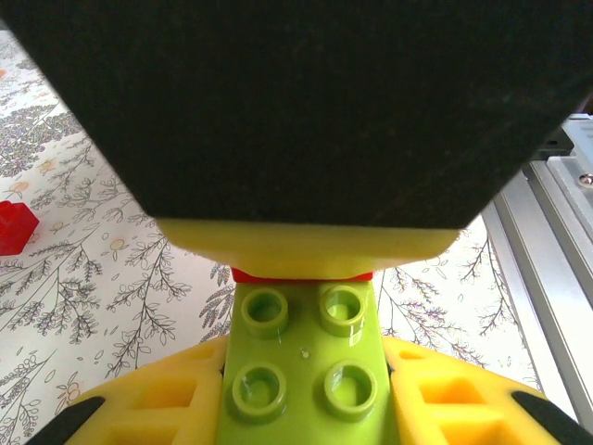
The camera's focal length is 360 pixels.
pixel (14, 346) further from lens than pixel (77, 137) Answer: no
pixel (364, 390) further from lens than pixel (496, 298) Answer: no
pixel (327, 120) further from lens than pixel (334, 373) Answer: no
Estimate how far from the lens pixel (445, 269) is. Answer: 20.9 centimeters
